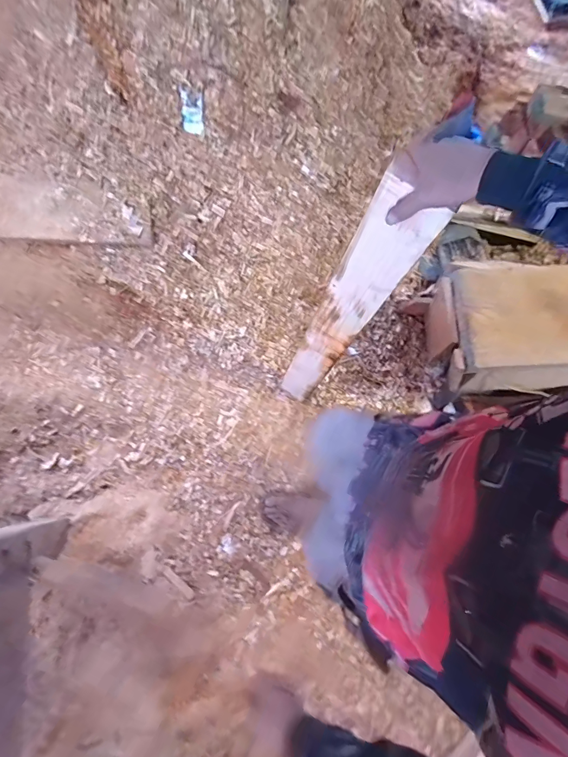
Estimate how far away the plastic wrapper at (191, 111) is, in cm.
103.8
